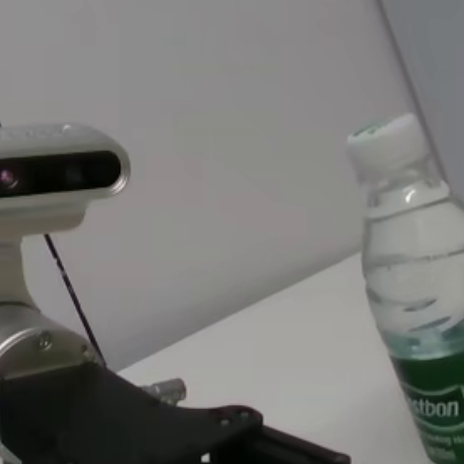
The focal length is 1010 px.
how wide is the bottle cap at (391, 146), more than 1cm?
yes
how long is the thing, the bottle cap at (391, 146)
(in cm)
3.1
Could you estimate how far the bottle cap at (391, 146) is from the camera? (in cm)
41.9
